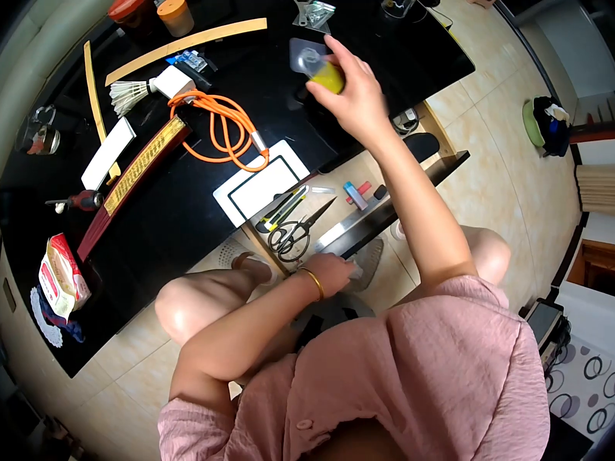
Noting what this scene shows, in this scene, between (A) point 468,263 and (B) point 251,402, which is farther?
(A) point 468,263

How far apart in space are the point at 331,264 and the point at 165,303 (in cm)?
28.1

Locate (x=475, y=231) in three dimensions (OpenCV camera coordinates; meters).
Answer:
(0.342, 0.006, 0.394)

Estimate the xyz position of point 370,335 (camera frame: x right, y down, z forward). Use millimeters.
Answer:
(75, 129, 262)

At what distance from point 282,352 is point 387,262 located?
0.544 m

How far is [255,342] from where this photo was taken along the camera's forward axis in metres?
0.290

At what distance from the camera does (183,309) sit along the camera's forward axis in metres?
0.281

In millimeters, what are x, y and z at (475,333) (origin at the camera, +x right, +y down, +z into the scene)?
(153, 97, 161)

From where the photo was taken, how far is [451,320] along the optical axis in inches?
7.27

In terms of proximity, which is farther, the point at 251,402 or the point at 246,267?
the point at 246,267

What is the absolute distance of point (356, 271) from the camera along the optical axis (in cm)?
74.6

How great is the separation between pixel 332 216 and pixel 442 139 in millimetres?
382

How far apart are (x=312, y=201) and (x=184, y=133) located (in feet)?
1.145

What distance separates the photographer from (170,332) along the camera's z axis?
278 mm

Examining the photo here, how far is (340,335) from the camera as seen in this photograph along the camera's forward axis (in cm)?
28.1

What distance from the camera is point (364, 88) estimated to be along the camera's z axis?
0.238m

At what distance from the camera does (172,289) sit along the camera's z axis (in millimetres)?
290

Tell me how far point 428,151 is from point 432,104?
434mm

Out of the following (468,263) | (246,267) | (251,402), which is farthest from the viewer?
(246,267)

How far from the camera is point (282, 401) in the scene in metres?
0.215

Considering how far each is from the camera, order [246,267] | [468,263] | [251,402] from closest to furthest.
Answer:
[251,402] < [468,263] < [246,267]

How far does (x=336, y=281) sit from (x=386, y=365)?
206 mm
